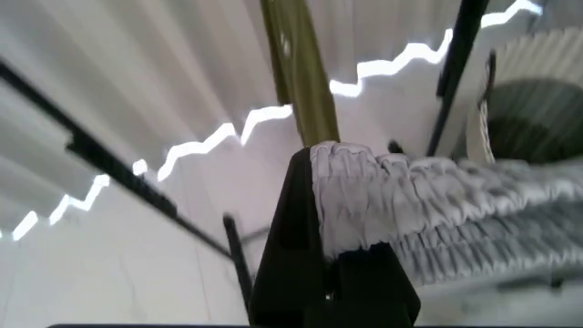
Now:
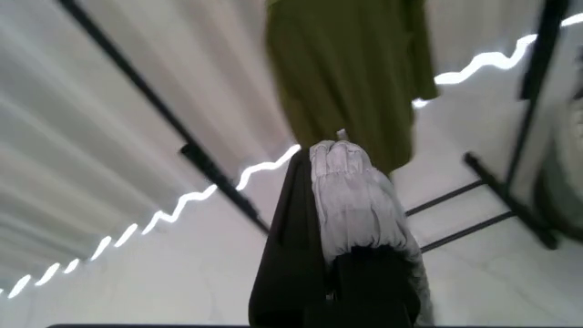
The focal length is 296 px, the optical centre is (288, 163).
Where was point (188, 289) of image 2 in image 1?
[102, 284]
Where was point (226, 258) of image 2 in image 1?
[147, 248]
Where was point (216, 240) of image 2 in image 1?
[136, 228]
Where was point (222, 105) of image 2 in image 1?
[140, 79]
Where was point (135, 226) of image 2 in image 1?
[34, 215]
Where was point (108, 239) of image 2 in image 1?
[0, 230]
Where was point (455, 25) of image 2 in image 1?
[388, 14]
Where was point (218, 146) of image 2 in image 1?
[137, 125]
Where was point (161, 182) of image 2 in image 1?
[68, 165]
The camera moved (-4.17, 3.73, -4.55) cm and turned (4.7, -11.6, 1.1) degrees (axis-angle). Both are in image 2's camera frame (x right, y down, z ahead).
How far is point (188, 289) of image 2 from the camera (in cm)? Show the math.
Match in image 1: (102, 284)
Lens distortion: small
Without the rotation = (102, 284) rotated by (-4.7, 11.6, -1.1) degrees = (175, 303)
Parallax in y = 303 - 289 = 14 px
Pixels from centre = 303 - 163 = 140 px
Depth = (focal length · move down - pixels from centre · move ahead) / parallax = (296 · 3.73 - 140 · (-4.55)) / 14 = (1104.08 - (-637)) / 14 = 1741.08 / 14 = 124.4 cm
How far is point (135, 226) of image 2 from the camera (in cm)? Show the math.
Match in image 1: (34, 215)
Lens distortion: small
Without the rotation = (34, 215) rotated by (-4.7, 11.6, -1.1) degrees = (122, 236)
Parallax in x = 122 - 135 = -13 px
Pixels from centre = 122 - 288 = -166 px
Depth = (focal length · move right - pixels from centre · move ahead) / parallax = (296 · (-4.17) - (-166) · (-4.55)) / (-13) = (-1234.32 - 755.3) / (-13) = -1989.62 / (-13) = 153.0 cm
